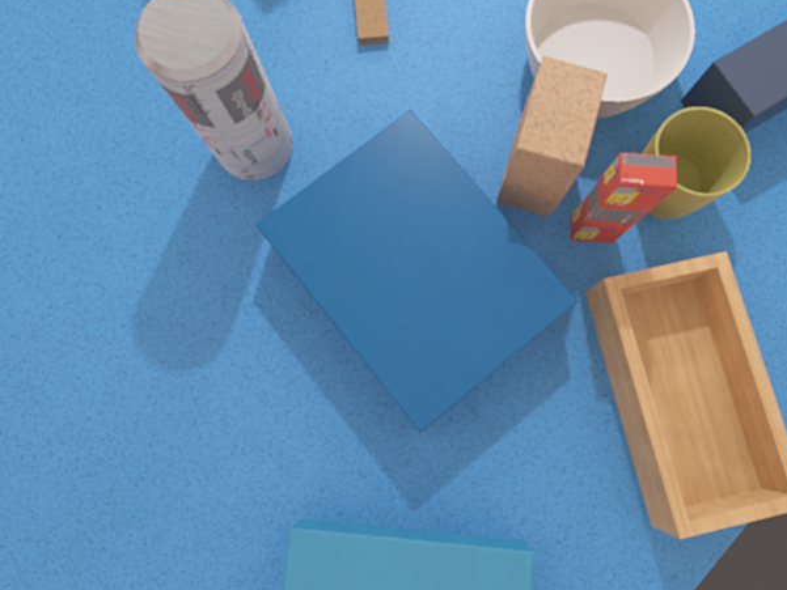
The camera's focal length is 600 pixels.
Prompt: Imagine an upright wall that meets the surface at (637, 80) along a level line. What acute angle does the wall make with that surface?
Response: 90 degrees

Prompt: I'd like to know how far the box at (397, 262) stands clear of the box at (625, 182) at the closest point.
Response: 3.8cm

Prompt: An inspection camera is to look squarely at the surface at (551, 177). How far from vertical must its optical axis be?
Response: 90 degrees

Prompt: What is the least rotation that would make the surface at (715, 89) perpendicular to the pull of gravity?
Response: 90 degrees

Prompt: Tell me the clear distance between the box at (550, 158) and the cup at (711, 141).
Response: 4.3cm

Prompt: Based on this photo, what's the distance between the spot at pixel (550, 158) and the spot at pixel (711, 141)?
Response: 13.7cm

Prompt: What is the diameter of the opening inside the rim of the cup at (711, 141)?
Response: 5.5cm

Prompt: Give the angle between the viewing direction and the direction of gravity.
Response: 11 degrees

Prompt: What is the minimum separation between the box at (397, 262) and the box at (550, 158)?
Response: 1.6cm

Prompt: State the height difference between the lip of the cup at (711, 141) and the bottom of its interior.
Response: 5.3cm

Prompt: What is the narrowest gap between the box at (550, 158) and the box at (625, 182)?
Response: 1.4cm

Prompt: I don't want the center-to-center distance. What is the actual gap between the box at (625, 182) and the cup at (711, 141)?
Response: 1.7cm

